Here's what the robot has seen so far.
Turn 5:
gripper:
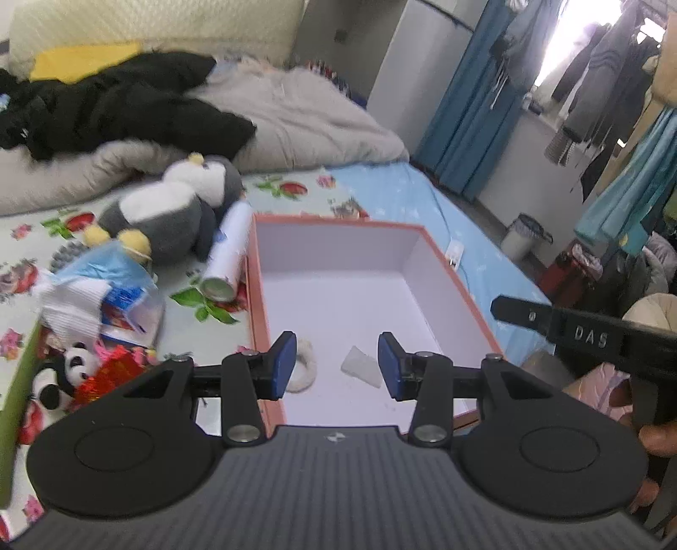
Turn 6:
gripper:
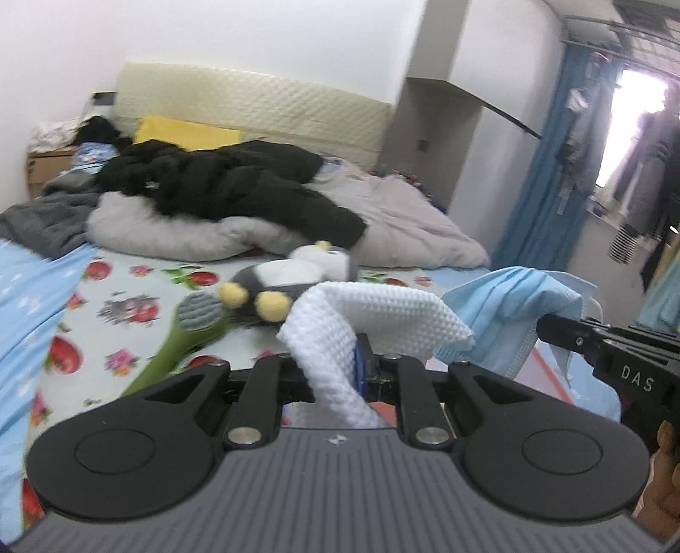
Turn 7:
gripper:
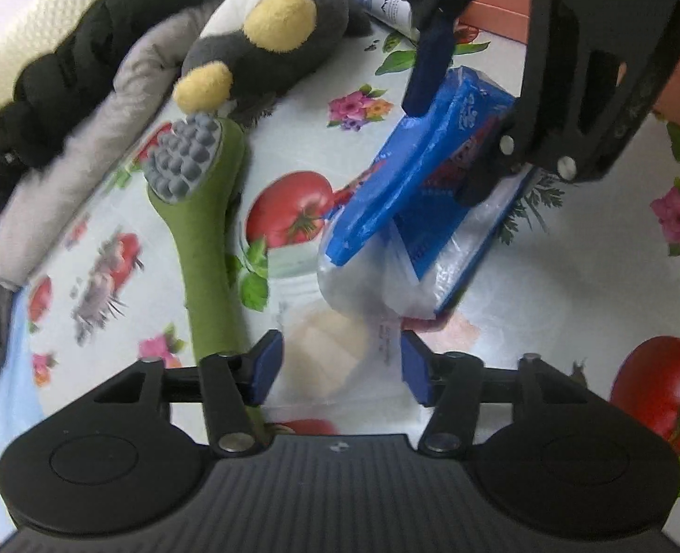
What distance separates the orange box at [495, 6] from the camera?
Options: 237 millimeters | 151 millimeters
237 millimeters
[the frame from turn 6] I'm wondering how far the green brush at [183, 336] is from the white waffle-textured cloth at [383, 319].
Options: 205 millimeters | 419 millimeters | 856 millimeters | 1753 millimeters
419 millimeters
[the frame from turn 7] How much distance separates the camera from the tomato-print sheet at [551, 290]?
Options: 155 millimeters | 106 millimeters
155 millimeters
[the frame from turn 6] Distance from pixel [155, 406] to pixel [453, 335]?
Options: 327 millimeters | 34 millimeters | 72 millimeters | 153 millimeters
153 millimeters
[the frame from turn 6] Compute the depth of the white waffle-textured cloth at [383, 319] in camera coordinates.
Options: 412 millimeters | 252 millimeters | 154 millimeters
154 millimeters
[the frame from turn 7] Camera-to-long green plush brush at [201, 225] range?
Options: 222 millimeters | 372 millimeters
222 millimeters
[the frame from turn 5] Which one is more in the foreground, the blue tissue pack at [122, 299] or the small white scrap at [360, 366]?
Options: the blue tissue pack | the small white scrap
the blue tissue pack
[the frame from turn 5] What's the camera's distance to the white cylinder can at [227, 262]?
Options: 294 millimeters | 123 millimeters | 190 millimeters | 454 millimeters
454 millimeters
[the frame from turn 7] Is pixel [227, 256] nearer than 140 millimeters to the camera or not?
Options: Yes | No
No
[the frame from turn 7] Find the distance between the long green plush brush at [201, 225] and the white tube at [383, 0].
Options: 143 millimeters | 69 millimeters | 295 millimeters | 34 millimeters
295 millimeters
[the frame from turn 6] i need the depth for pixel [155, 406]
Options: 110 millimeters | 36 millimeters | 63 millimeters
63 millimeters
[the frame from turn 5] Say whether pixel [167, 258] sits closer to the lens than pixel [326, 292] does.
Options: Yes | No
Yes
